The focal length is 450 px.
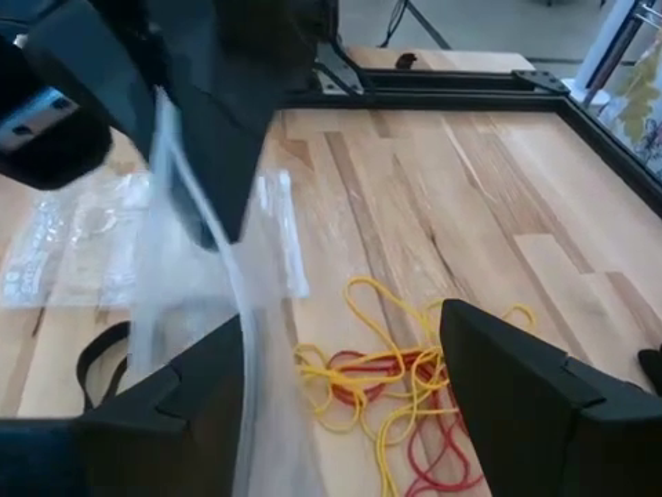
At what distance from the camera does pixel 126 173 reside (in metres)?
0.421

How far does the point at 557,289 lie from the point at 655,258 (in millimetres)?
126

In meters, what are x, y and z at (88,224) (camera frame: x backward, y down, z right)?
(-0.369, -0.020, -0.205)

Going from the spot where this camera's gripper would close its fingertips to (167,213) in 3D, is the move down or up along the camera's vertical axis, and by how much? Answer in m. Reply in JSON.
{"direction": "up", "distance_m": 0.027}

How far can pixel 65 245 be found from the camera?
0.351 meters

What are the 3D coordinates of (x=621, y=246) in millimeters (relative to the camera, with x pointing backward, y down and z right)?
(-445, -2, 282)

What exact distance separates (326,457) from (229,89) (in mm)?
226

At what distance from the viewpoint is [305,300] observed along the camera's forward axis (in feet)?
1.142

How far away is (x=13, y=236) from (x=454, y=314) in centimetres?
38.3

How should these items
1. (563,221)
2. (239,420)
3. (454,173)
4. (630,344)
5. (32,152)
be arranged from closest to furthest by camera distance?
(239,420), (32,152), (630,344), (563,221), (454,173)

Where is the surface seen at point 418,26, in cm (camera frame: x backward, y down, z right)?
(-297.5, -146.2, 57.5)

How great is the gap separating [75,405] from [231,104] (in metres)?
0.239

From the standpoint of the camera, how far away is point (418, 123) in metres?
0.557

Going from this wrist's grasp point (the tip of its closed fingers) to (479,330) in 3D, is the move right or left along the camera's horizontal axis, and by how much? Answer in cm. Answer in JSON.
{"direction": "right", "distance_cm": 2.3}

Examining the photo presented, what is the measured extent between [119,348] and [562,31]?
3.773 m

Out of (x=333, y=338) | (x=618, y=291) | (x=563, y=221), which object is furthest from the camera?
(x=563, y=221)

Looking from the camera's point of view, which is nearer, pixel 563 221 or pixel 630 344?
pixel 630 344

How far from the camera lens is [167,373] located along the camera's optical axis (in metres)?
0.068

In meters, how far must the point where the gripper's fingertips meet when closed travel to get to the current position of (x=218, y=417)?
0.048

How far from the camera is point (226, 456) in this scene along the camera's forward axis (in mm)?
72

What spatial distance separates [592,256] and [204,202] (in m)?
0.422

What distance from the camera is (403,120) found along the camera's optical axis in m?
0.558

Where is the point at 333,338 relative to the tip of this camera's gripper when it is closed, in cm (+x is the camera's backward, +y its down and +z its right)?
(-21.9, 4.7, -0.4)

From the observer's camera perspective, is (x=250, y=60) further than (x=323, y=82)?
No

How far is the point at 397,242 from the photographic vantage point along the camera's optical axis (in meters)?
0.408

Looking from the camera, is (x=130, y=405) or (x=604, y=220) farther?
(x=604, y=220)

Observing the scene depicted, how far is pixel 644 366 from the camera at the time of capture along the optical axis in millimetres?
343
